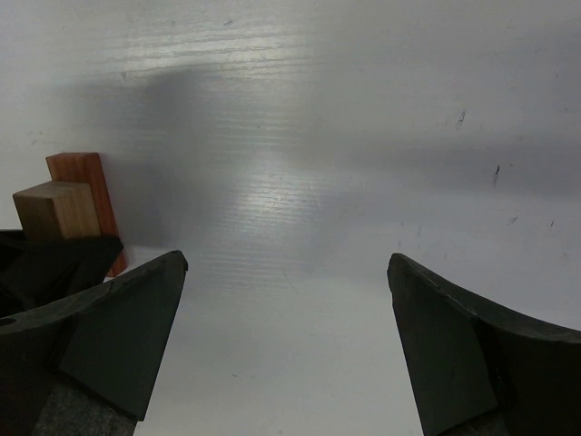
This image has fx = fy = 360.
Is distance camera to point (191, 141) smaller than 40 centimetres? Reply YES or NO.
YES.
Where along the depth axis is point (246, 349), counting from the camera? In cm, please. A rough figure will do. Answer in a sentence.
It's roughly 28 centimetres from the lens.
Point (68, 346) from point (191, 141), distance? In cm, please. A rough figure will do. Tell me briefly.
~16 centimetres
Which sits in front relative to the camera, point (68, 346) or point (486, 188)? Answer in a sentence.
Point (68, 346) is closer.
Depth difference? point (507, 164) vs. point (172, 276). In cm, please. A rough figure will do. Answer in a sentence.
It's 5 centimetres deeper.
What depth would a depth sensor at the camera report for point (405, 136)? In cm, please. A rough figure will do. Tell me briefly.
Around 20 centimetres.
